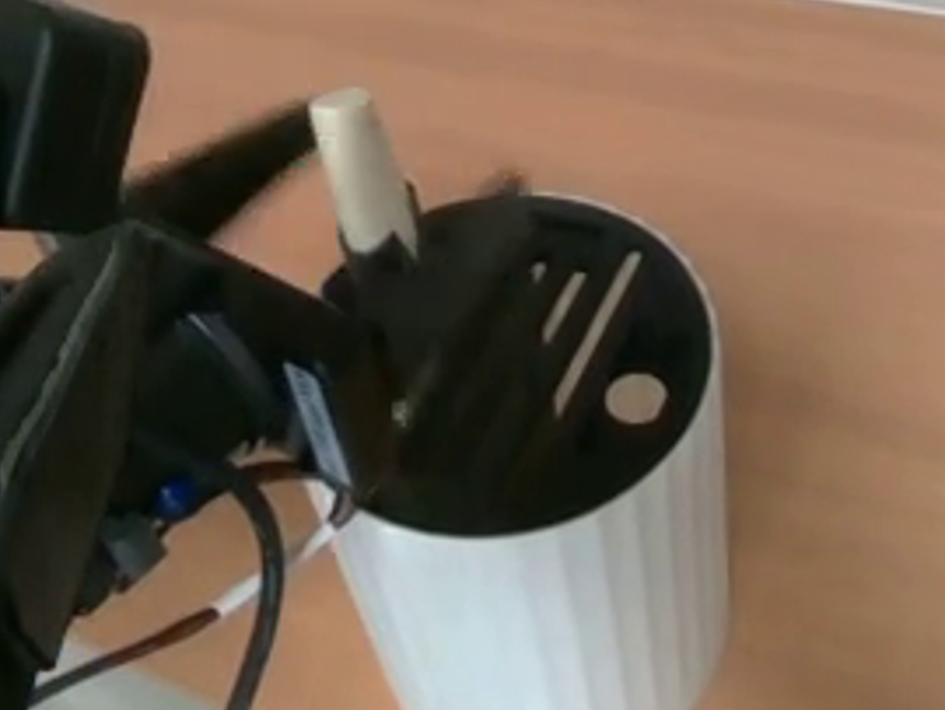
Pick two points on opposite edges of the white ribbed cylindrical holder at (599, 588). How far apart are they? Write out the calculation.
True size ≈ 14.6 cm
Opposite edges: (393, 690), (723, 528)
Size in pixels = sqrt((723 - 393)^2 + (690 - 528)^2) = 368 px
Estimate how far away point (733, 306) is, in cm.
64.5
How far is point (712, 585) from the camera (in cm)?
44.0
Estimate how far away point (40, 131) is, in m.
0.257
